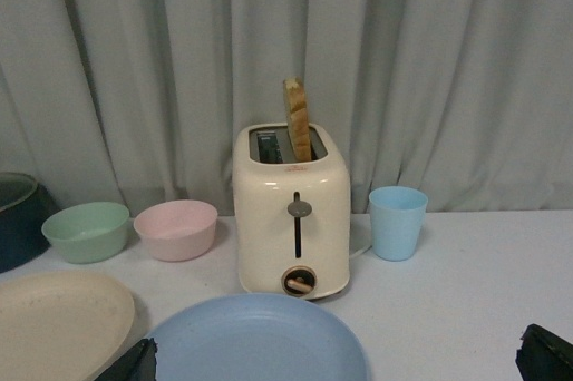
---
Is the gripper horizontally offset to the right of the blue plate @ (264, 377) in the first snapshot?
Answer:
Yes.
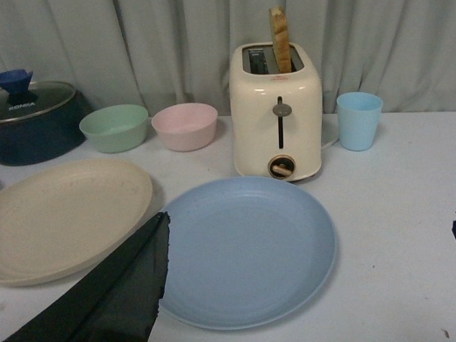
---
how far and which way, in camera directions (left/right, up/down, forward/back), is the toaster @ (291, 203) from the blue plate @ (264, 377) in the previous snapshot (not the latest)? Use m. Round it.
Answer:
Right: 0.03 m, then up: 0.17 m, then forward: 0.03 m.
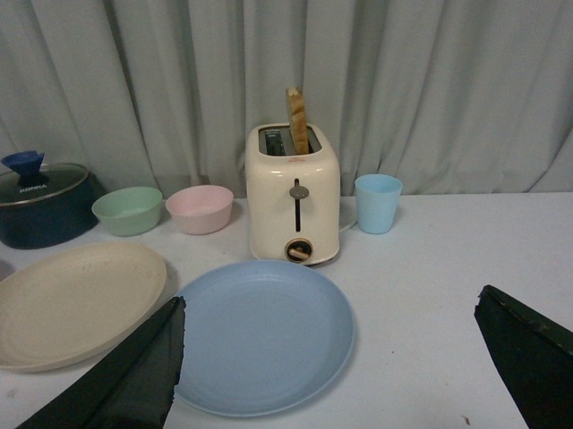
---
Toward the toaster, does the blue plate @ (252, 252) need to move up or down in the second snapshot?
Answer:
Up.
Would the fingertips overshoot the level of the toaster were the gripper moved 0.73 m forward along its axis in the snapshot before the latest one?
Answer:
Yes.
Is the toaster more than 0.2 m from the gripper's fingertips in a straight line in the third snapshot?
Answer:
Yes.
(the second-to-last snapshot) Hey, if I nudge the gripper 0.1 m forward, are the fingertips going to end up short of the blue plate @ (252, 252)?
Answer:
Yes.
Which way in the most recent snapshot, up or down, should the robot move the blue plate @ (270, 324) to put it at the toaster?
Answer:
Up.
